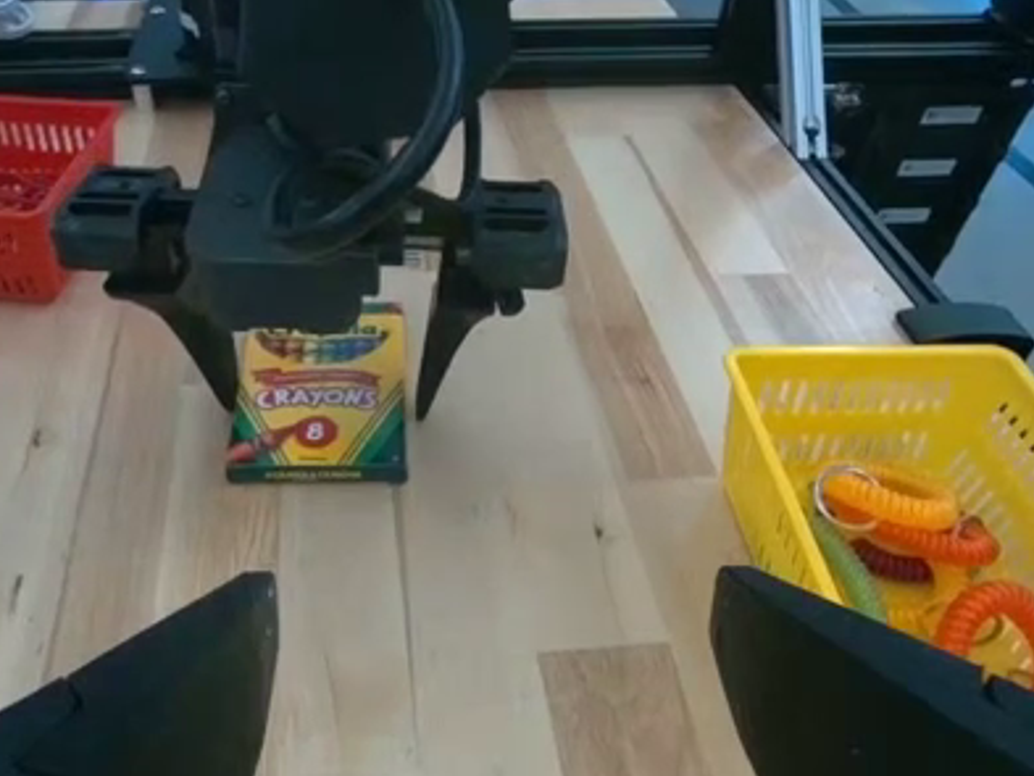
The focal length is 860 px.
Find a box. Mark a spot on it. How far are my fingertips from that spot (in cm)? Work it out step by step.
Where the fingertips would meet: pixel (508, 607), depth: about 11.0 cm
Box: pixel (319, 409), depth: about 35.8 cm
Ahead = object depth - fingertip depth = 35.8 - 11.0 = 24.8 cm
Right of the fingertips: about -5.6 cm
Down from the fingertips: about -4.0 cm
Distance = sqrt(ahead^2 + right^2 + down^2) = sqrt(24.8^2 + (-5.6)^2 + (-4.0)^2) = 25.7 cm
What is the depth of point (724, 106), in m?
0.58
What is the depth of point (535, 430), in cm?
36.5
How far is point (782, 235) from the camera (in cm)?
47.5
